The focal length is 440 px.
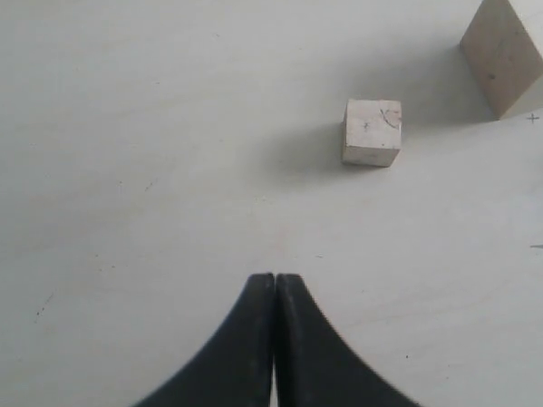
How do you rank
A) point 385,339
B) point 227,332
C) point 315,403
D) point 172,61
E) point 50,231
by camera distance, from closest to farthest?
point 315,403 < point 227,332 < point 385,339 < point 50,231 < point 172,61

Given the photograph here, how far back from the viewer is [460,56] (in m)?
0.385

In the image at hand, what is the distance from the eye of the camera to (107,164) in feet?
1.243

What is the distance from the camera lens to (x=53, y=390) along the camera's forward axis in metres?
0.332

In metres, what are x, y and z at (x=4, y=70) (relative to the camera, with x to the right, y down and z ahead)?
(-0.245, -0.123, 0.411)

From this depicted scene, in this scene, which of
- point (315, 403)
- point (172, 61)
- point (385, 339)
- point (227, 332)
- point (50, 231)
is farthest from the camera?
point (172, 61)

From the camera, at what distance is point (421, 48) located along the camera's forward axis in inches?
15.34

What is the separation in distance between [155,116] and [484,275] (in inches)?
11.59

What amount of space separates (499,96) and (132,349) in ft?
1.125

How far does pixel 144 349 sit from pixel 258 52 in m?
0.265

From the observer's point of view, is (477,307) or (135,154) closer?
(477,307)

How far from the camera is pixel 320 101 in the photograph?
0.382 meters

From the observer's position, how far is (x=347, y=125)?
0.332m

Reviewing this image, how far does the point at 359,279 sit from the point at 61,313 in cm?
22.8

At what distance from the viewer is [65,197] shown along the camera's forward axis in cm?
37.3

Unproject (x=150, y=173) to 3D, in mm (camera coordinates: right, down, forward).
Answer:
(-102, -25, 374)

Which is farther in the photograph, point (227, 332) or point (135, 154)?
point (135, 154)

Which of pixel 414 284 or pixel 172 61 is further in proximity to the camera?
pixel 172 61

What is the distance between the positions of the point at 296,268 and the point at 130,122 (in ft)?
0.628

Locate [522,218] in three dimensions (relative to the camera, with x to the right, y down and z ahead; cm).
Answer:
(19.2, 1.2, 34.4)

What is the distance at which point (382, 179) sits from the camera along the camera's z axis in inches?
14.14

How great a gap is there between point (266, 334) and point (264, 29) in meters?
0.368

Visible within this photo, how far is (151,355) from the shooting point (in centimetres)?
33.4
